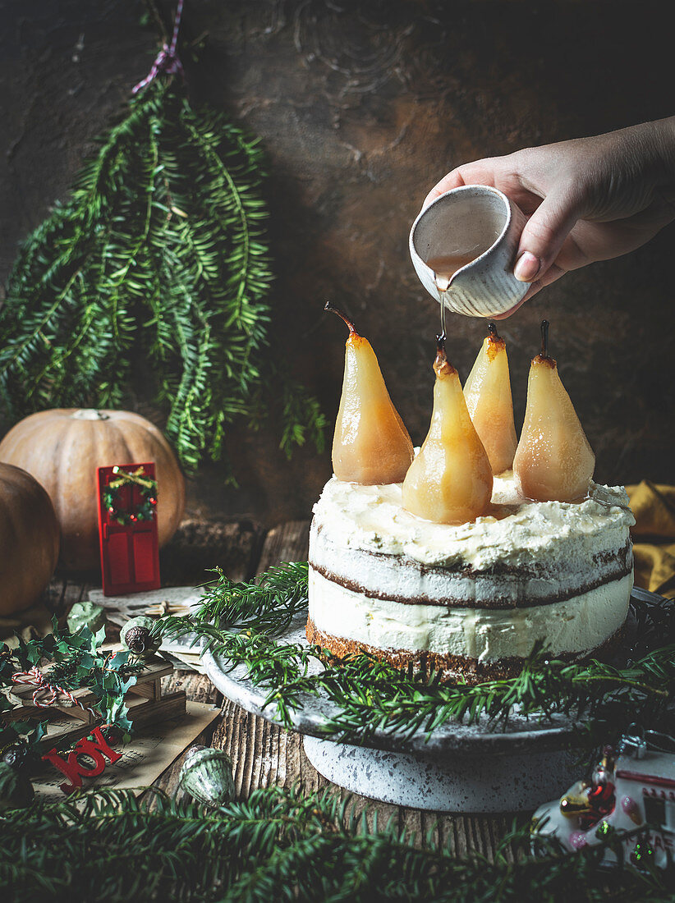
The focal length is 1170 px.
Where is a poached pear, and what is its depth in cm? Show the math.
Position in the image: (368, 420)
Opposite edges: (335, 308), (377, 483)
Span in the image = sqrt((377 - 335)^2 + (483 - 308)^2) = 180 px
Physical span ≈ 10.4 cm
Distance = focal length * physical span / span in the image = 1170 * 10.4 / 180 = 67.6 cm
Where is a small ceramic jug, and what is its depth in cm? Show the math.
Position in the image: (474, 245)
Opposite edges: (458, 188), (484, 316)
Span in the image = sqrt((484 - 458)^2 + (316 - 188)^2) = 131 px
Physical span ≈ 7.2 cm
Distance = focal length * physical span / span in the image = 1170 * 7.2 / 131 = 64.3 cm
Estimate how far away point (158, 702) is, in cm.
66.9
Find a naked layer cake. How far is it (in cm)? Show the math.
Position in the image: (469, 578)
Opposite edges: (309, 580), (631, 578)
Span in the image = sqrt((631 - 309)^2 + (580 - 578)^2) = 322 px
Physical span ≈ 16.6 cm
Distance = focal length * physical span / span in the image = 1170 * 16.6 / 322 = 60.3 cm
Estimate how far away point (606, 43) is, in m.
0.950
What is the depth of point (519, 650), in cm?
59.4
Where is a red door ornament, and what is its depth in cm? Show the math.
Position in the image: (128, 529)
Opposite edges: (126, 464), (129, 592)
Span in the image = sqrt((129 - 126)^2 + (592 - 464)^2) = 128 px
Physical span ≈ 9.5 cm
Distance = focal length * physical span / span in the image = 1170 * 9.5 / 128 = 86.8 cm
